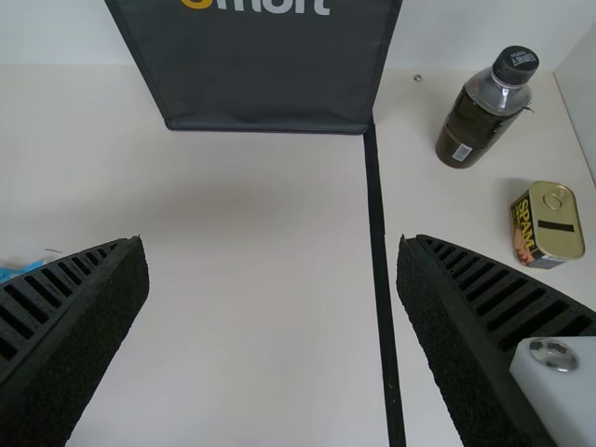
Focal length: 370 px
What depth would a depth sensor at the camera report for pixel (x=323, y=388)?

39.5 centimeters

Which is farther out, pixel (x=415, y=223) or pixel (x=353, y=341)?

pixel (x=415, y=223)

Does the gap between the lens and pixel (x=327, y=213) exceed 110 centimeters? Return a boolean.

false

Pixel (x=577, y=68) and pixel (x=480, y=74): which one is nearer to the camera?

pixel (x=480, y=74)

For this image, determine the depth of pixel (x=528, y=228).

44.0 centimeters

